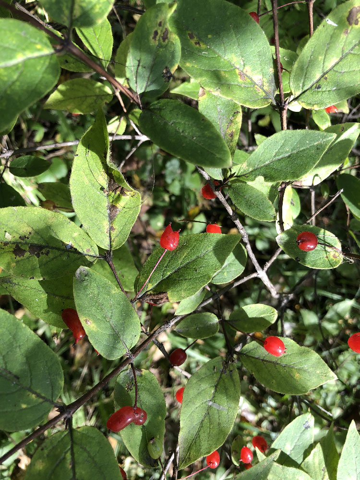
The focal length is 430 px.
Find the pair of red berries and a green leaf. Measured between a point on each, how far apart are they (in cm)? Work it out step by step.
Pair of red berries: pixel (126, 418), depth ≈ 13.4 cm
Green leaf: pixel (107, 188), depth ≈ 14.0 cm
Gap in the image plane ≈ 7.3 cm
Depth gap = 14.0 − 13.4 = 0.6 cm
Total distance = √(gap in the image plane² + depth gap²) = √(7.3² + 0.6²) = 7.3 cm
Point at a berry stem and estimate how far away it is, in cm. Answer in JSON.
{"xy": [150, 274], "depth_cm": 15.4}
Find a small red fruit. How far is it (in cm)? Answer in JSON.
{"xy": [73, 323], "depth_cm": 14.9}
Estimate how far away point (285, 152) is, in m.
0.138
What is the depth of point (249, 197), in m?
0.143
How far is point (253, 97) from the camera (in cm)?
14.1
